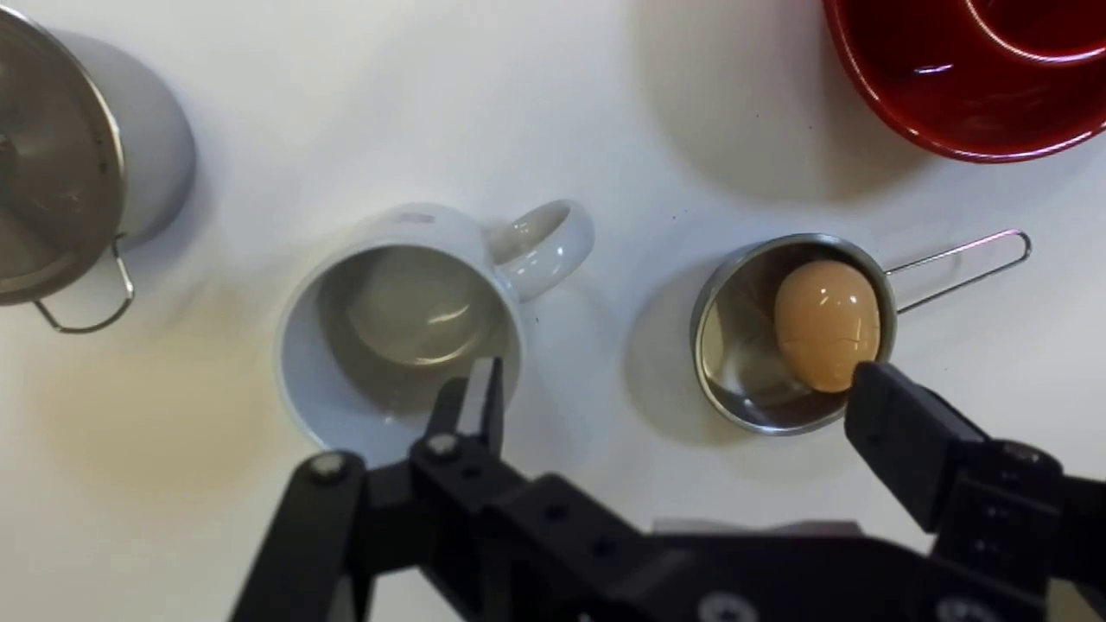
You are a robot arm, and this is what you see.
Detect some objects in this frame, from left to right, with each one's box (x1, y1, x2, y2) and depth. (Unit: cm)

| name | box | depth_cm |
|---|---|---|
| metal pot | [0, 7, 195, 334] | 21.1 |
| white mug | [275, 200, 594, 466] | 29.4 |
| small metal cup | [691, 230, 1032, 435] | 31.5 |
| brown egg | [774, 261, 880, 393] | 27.7 |
| red bowl | [823, 0, 1106, 163] | 27.7 |

